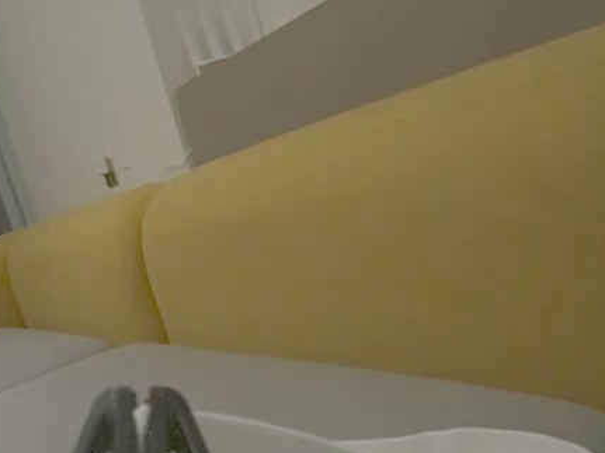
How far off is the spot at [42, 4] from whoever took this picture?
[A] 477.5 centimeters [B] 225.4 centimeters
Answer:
[B] 225.4 centimeters
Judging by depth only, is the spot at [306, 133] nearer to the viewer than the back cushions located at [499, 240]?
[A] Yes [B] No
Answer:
[B] No
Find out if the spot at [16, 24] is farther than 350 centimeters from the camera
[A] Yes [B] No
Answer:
[B] No
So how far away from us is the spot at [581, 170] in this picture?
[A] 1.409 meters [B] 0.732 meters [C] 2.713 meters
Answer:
[B] 0.732 meters
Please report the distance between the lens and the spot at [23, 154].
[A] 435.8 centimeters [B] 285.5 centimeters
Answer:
[B] 285.5 centimeters
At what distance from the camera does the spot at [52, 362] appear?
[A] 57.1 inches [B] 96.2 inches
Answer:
[A] 57.1 inches
